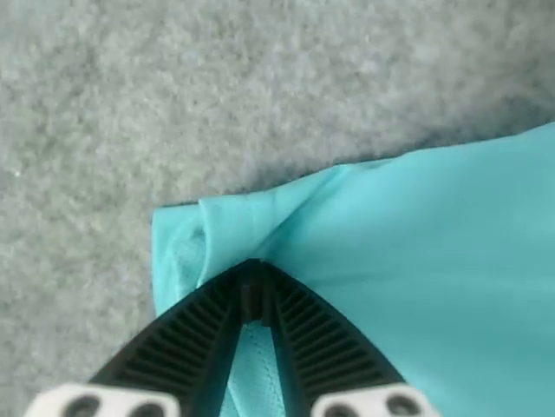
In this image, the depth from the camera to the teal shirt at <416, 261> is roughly 0.12 metres.
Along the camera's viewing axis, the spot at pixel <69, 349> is 0.14 metres out.
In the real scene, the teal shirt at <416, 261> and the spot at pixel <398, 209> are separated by 0.02 metres, point to point.
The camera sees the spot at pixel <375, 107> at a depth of 0.12 metres.
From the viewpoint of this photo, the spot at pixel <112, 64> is 0.11 metres away.
